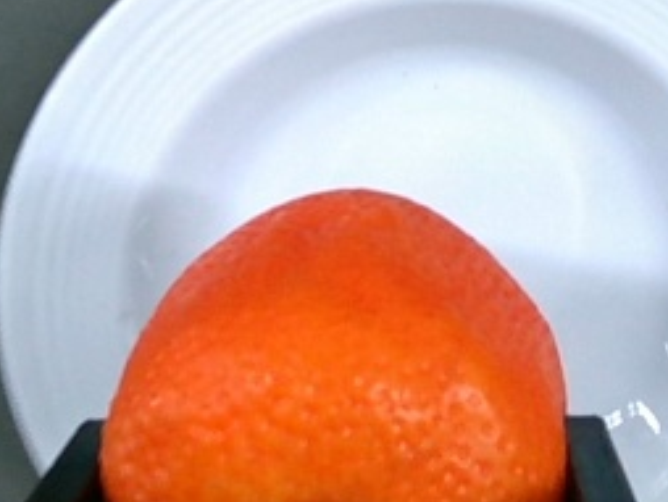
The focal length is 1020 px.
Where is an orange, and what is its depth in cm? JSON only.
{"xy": [335, 453], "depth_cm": 12.4}
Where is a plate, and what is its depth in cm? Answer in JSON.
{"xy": [516, 51], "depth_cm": 25.9}
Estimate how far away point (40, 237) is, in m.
0.251
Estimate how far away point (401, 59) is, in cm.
25.9
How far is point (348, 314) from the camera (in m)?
0.134
